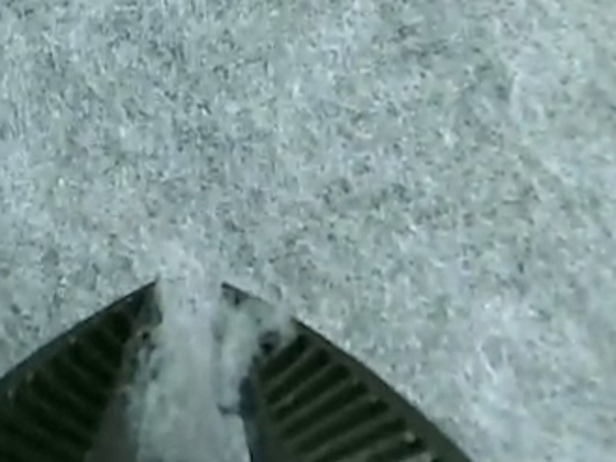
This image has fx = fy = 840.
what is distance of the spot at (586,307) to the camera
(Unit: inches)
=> 4.9 inches.
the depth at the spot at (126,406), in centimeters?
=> 10.7 centimeters.
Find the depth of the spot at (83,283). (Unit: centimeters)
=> 13.0 centimeters.
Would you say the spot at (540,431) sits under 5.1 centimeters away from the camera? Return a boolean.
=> False
